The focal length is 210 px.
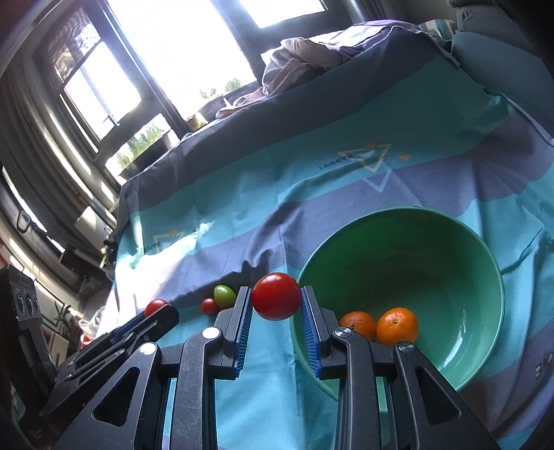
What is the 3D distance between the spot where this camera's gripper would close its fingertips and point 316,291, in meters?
0.108

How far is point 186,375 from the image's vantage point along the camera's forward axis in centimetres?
5.4

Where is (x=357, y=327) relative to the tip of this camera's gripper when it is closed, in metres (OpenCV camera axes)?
(0.079, 0.053, 0.059)

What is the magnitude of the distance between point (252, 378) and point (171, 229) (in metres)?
0.515

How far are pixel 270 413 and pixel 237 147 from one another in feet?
1.966

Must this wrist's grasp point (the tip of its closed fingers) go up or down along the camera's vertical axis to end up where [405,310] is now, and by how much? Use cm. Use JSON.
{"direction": "down", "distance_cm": 3.5}

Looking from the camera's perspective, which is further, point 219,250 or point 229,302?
point 219,250

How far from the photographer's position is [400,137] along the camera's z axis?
421mm

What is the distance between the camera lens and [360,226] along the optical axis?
0.230 m

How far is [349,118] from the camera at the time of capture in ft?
1.583

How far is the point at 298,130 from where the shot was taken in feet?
1.737

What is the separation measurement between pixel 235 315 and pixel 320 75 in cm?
59.7

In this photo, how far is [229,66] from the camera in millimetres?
944

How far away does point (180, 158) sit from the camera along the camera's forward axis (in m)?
0.586

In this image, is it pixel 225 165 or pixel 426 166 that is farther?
pixel 225 165

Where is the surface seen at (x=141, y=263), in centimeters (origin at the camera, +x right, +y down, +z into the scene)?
(-42.7, 8.3, 57.7)

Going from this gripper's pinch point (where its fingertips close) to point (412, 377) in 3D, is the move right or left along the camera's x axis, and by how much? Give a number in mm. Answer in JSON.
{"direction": "right", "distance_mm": 44}

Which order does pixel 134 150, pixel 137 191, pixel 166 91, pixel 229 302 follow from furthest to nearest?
pixel 134 150
pixel 166 91
pixel 137 191
pixel 229 302

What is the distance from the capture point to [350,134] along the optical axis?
1.602ft

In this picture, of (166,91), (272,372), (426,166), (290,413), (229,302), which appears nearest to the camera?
(290,413)

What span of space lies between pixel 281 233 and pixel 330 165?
0.230 metres

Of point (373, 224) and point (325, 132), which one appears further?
point (325, 132)

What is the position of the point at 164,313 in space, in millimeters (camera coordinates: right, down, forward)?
(-88, 60, 144)

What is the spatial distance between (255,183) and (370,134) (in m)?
0.329

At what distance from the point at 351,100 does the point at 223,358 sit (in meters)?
0.590

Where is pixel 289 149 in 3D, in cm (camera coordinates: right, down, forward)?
(3.6, -23.4, 53.5)

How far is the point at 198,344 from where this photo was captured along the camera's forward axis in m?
0.070
